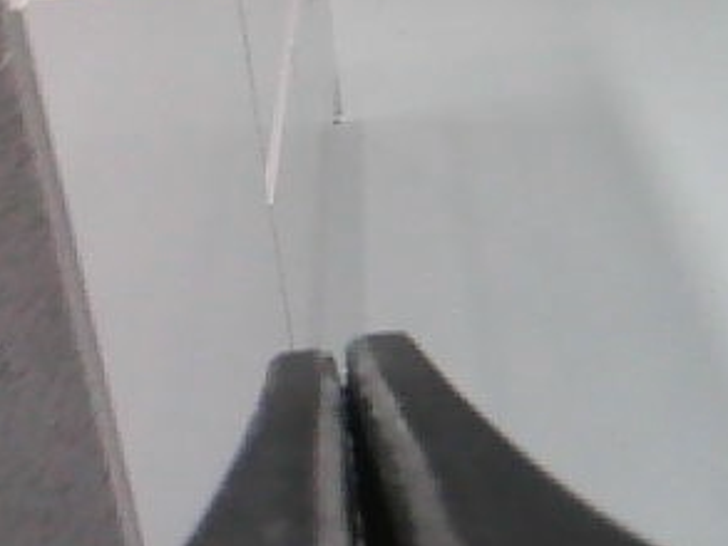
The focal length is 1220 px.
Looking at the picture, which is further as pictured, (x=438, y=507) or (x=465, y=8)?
(x=465, y=8)

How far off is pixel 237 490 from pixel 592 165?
6.620ft

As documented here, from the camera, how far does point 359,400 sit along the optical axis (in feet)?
0.332

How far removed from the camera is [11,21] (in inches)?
15.62

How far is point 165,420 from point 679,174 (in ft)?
5.097

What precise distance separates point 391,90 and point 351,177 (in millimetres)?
358

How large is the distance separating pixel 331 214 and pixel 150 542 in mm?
1469

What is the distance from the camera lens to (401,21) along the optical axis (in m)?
2.711

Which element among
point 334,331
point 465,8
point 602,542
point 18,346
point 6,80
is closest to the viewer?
point 602,542

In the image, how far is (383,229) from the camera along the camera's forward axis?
1.948 m

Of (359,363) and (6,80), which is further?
(6,80)

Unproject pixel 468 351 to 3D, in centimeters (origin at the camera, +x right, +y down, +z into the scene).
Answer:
(13.7, 10.2, 166.2)

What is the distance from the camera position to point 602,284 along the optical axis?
1.772m

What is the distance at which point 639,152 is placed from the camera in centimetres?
208.6

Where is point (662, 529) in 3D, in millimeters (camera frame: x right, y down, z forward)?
(313, 270, 1375)

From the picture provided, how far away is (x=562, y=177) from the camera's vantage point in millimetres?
2037

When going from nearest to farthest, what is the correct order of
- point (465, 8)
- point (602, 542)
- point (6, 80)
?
point (602, 542) < point (6, 80) < point (465, 8)

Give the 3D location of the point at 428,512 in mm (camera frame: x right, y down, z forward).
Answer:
(4, 16, 85)

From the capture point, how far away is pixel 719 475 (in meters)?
1.434

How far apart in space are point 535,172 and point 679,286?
0.391m

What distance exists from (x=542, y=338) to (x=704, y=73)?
883mm

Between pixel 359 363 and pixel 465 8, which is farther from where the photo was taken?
pixel 465 8

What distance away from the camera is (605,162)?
2.064m
